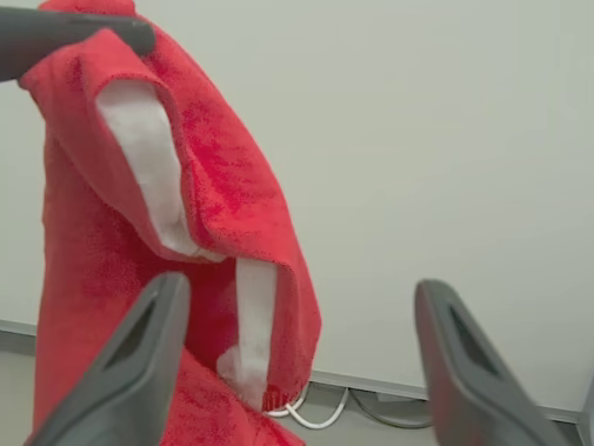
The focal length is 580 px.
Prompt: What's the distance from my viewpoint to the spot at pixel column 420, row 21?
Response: Its depth is about 60.7cm.

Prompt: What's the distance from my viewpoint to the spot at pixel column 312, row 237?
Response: Looks like 72.8cm.

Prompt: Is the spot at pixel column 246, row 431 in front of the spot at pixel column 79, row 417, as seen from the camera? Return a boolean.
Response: false

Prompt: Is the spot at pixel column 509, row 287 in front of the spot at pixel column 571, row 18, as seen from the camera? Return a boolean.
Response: false

